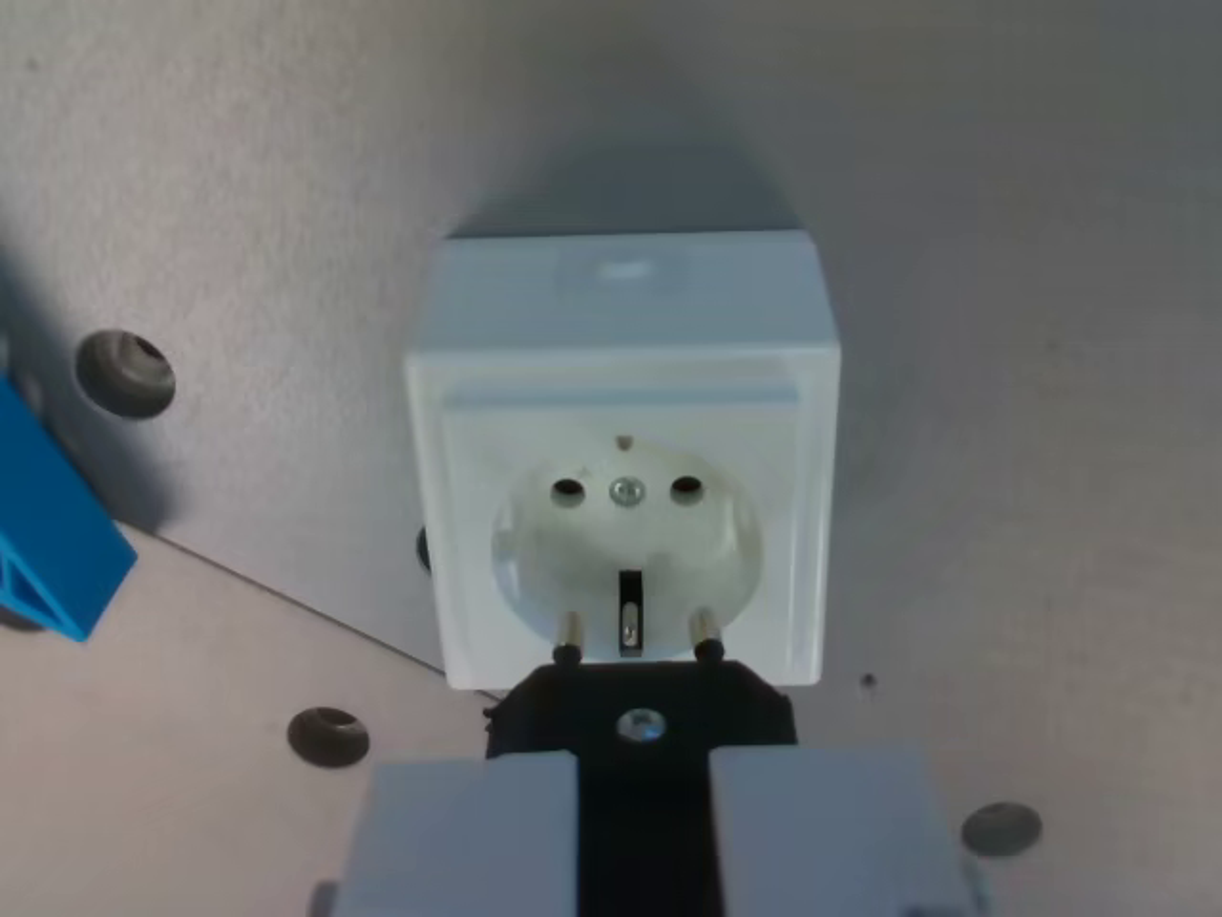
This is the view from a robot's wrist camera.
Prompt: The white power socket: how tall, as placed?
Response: Roughly 4.8 cm

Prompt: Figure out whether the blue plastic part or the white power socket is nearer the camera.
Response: The white power socket

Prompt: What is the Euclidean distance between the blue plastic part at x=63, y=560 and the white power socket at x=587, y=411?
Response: Roughly 10.8 cm

